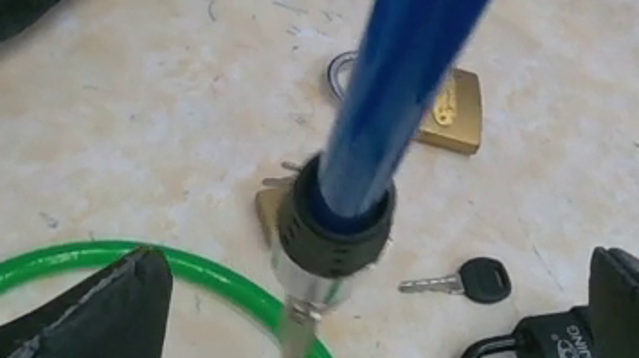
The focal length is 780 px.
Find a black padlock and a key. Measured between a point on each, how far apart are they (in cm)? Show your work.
Black padlock: at (548, 339), depth: about 38.5 cm
Key: at (479, 279), depth: about 42.1 cm
Gap across the image: about 3.8 cm
Depth gap = 42.1 - 38.5 = 3.6 cm
Straight-line distance = sqrt(gap across the image^2 + depth gap^2) = sqrt(3.8^2 + 3.6^2) = 5.2 cm
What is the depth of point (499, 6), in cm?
60.4
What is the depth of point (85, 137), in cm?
40.6
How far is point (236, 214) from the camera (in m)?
0.405
